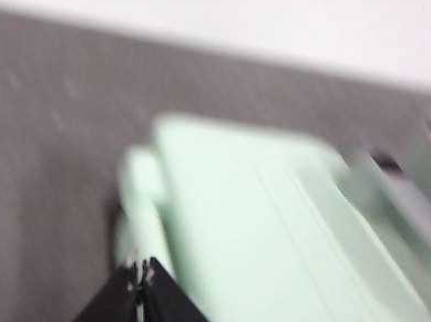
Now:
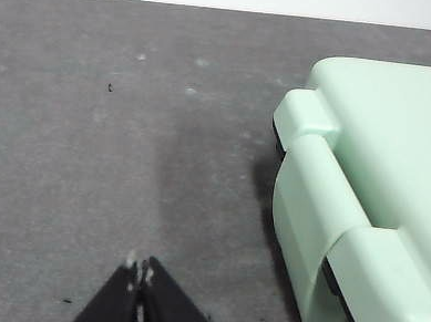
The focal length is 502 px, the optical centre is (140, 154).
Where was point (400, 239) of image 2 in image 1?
hidden
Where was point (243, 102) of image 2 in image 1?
[105, 134]
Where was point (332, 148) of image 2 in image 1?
[160, 214]
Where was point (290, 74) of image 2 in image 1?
[151, 104]
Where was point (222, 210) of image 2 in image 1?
[74, 253]
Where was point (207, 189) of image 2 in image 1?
[64, 231]
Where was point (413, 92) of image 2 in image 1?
[229, 161]
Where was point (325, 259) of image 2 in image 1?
hidden
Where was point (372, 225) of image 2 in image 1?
hidden
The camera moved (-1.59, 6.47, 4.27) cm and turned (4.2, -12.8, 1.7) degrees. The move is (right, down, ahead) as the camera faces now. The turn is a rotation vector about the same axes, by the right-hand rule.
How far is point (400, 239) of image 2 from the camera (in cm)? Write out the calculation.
Same point in image 1: hidden, so can't triangulate
Depth ≈ 19.8 cm
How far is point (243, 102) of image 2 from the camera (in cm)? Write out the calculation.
Same point in image 1: (105, 134)
Lens distortion: small
With the camera's turn undone = (105, 134) rotated by (-4.2, 12.8, -1.7) degrees = (218, 170)
Shift in y = 170 - 102 = 68 px
Pixels from centre = 170 - 154 = 16 px
Depth = (focal length · move down - pixels from centre · move ahead) / shift = (502 · 6.47 - 16 · 4.27) / 68 = (3247.94 - 68.32) / 68 = 3179.62 / 68 = 46.8 cm
